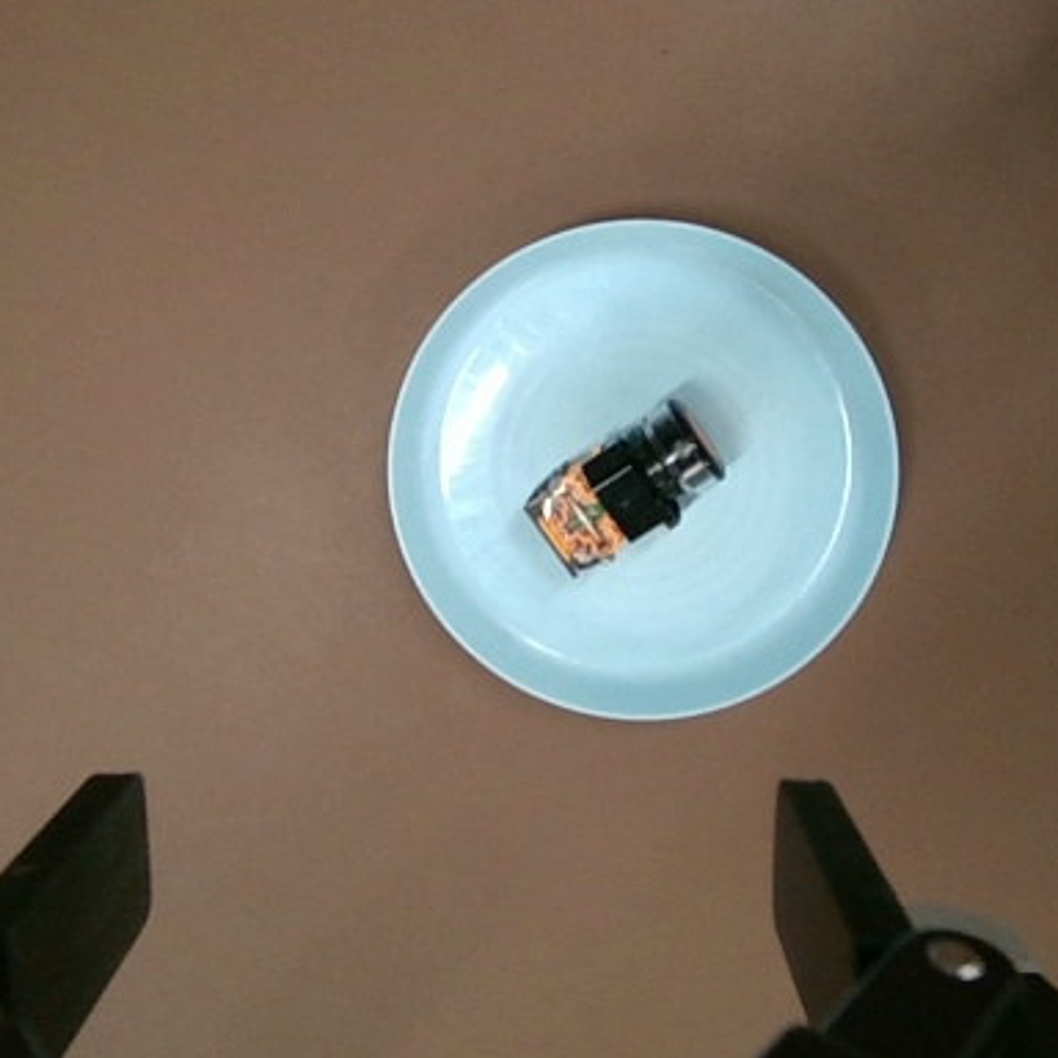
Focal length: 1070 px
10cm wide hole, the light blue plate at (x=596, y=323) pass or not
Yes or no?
No
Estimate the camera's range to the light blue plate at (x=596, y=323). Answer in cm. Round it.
Around 39cm
